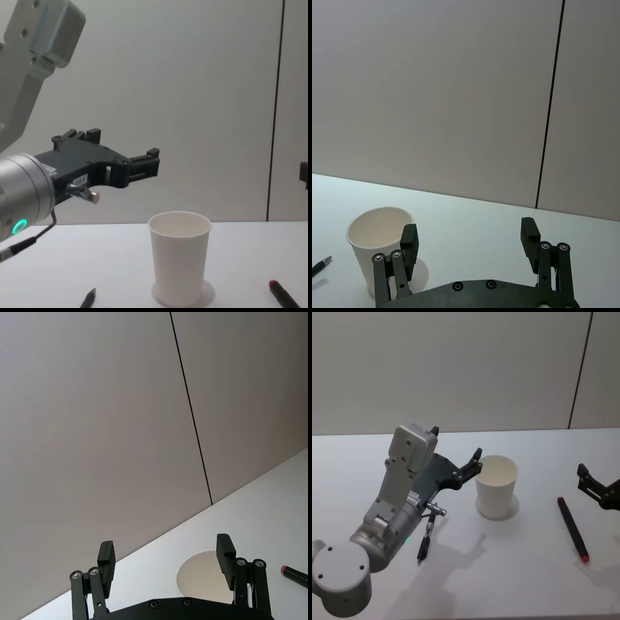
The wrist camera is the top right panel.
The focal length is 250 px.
Prompt: How far into the scene is the surface at column 583, row 211, counting from the camera? [millimeters] A rough figure will do. Format: JSON
Response: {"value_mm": 544}

Prompt: Depth of the surface at column 575, row 160 from the viewer? [millimeters] A rough figure will do. Format: JSON
Response: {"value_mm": 503}

Prompt: Which sits in front relative to the camera, the surface at column 427, row 77 or the surface at column 413, row 190? Format: JSON
Response: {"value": "surface at column 427, row 77"}

Prompt: Let me know the depth of the surface at column 369, row 94. [millimeters] A rough figure will do. Format: JSON
Response: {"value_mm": 576}

Prompt: Give the depth of the surface at column 345, row 156 relative to the camera. [millimeters] A rough figure will do. Format: JSON
Response: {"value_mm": 671}

Prompt: Tell me how far into the scene the surface at column 426, row 153 sits, measured from the camera. [millimeters] A rough figure will do. Format: JSON
Response: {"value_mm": 597}

Prompt: Judging from the image, how far is the surface at column 345, row 156 from the surface at column 426, row 153? [millimeters] A rough figure will do. Format: JSON
Response: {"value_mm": 241}

Prompt: Tell me how far it is between the surface at column 369, row 94 and the surface at column 413, row 190. [millimeters] A rough figure will do. Format: JSON
Response: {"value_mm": 254}

